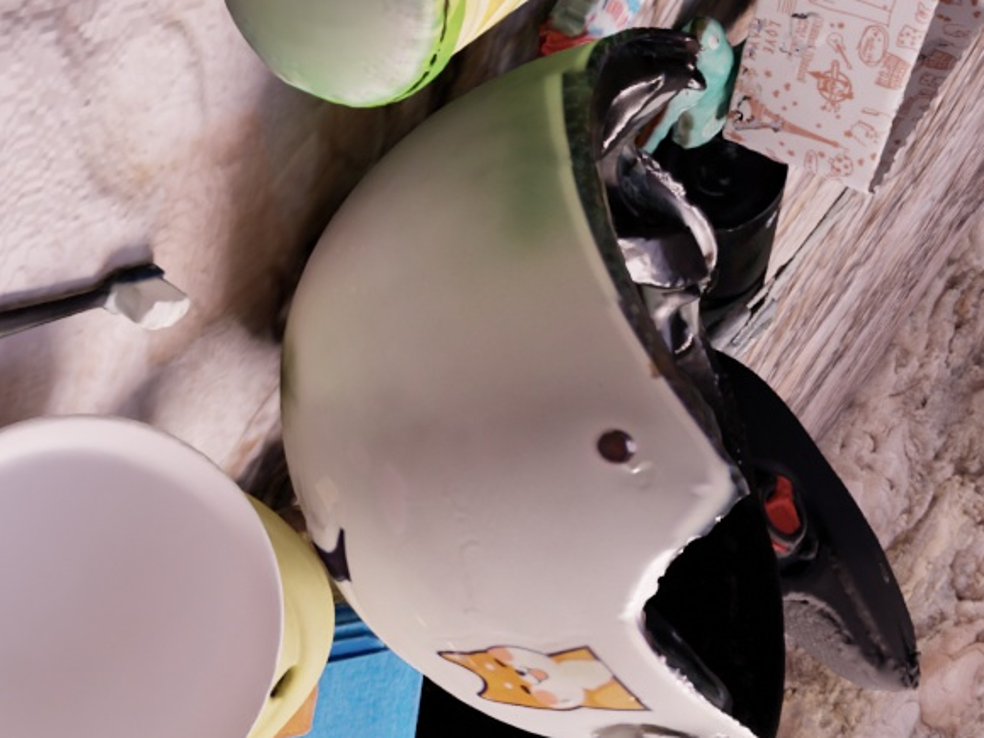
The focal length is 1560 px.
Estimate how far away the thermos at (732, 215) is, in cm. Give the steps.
Opposite edges: (666, 140), (722, 326)
True size across the line of sight ~ 11.2 cm
Size in pixels = sqrt((722 - 666)**2 + (326 - 140)**2) = 194 px
Distance = focal length * true size / size in pixels = 1560 * 11.2 / 194 = 90.1 cm
